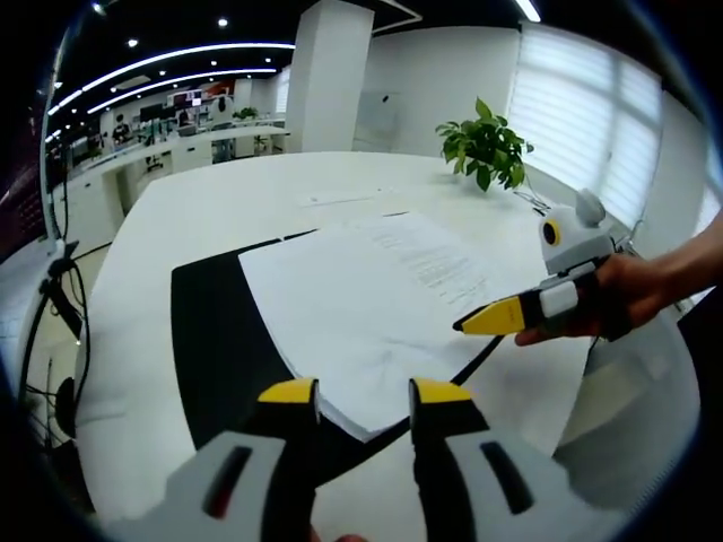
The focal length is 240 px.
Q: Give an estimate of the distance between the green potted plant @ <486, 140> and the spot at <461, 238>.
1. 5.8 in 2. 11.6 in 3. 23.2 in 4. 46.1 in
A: 3. 23.2 in
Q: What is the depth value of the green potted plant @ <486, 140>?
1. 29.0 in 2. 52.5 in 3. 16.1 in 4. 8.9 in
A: 1. 29.0 in
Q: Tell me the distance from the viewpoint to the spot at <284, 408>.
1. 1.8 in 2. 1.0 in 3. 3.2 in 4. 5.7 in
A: 3. 3.2 in
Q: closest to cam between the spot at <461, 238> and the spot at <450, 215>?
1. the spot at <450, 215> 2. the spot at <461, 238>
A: 2. the spot at <461, 238>
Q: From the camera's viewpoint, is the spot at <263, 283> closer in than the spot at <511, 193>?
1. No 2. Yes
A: 2. Yes
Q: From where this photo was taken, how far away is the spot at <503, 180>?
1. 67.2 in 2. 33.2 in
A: 2. 33.2 in
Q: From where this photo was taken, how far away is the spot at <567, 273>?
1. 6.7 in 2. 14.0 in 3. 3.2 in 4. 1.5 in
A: 1. 6.7 in
